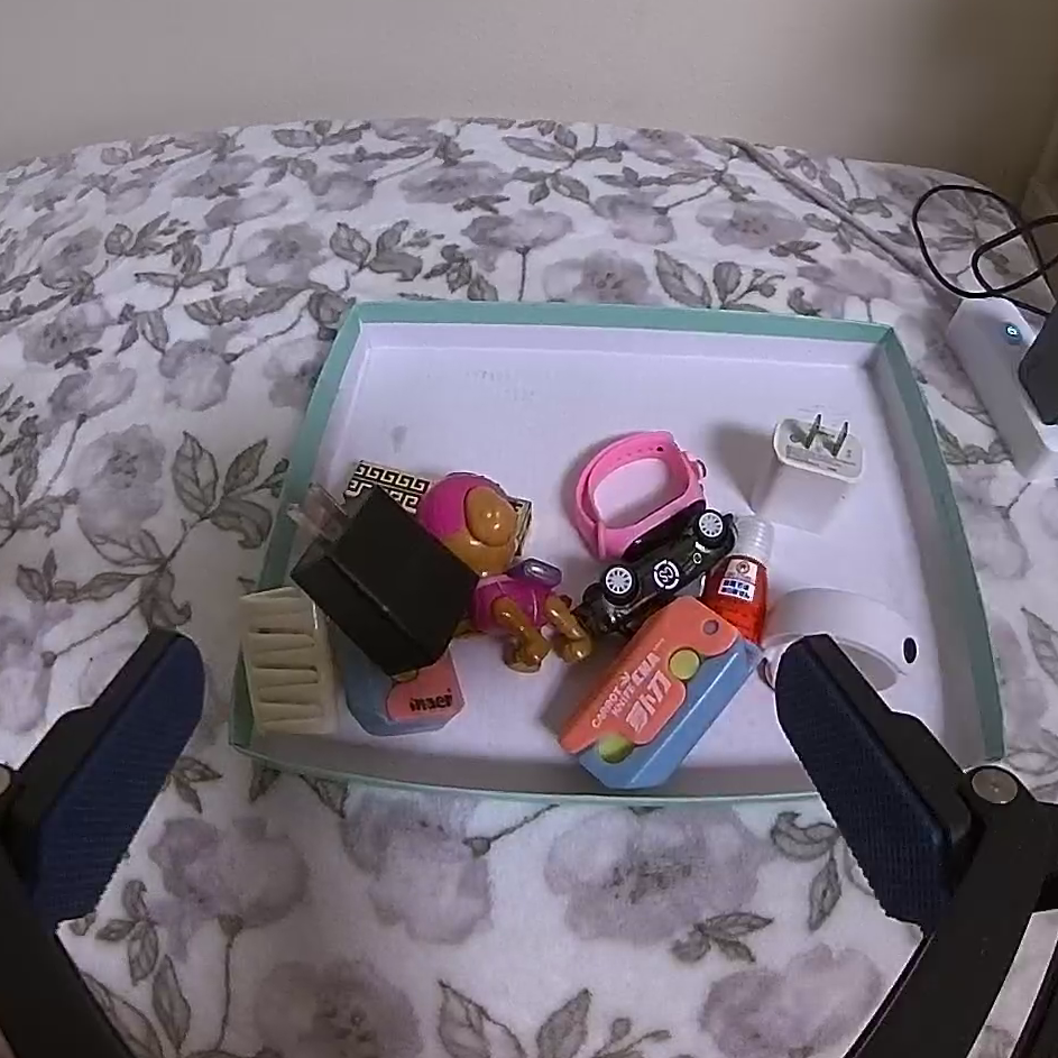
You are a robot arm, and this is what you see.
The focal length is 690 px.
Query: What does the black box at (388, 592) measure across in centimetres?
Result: I'd say 5.4 cm.
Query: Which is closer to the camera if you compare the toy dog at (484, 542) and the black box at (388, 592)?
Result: Closer: the black box
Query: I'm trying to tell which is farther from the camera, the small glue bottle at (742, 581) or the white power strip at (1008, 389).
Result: The farther one is the white power strip.
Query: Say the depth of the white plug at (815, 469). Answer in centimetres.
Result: It's roughly 25.3 cm from the lens.
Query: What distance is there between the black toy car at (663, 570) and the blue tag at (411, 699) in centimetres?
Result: Around 10.1 cm, point to point.
